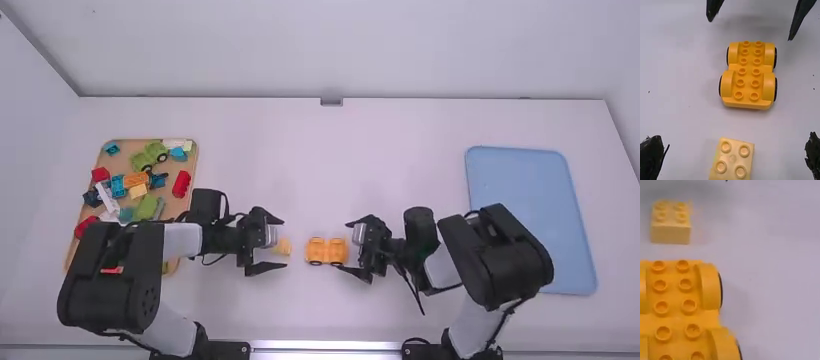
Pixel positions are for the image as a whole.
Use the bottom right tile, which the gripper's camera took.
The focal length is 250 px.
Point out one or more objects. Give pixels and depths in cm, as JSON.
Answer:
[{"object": "brick", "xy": [670, 222], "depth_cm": 19.6}]

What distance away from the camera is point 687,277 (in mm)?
158

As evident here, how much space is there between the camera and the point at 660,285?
0.15 meters

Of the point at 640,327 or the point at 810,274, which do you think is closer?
the point at 640,327

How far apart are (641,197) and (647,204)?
1.3 cm

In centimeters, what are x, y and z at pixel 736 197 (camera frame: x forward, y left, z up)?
(27.5, -0.6, 8.1)

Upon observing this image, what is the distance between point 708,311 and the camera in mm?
146

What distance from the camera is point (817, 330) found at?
7.09 inches

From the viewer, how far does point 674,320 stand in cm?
13.7

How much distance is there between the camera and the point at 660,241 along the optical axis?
0.20m

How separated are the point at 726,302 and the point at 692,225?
0.09 m

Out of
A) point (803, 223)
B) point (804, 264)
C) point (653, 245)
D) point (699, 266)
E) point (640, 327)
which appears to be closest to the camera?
point (640, 327)

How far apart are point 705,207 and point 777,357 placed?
0.525 feet

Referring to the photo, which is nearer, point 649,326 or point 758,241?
point 649,326

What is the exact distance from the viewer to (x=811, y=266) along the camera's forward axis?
224 millimetres

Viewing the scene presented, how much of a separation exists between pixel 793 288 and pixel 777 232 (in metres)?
0.07

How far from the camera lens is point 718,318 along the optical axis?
0.474 feet

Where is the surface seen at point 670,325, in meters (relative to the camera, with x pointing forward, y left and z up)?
(0.134, 0.033, -0.031)
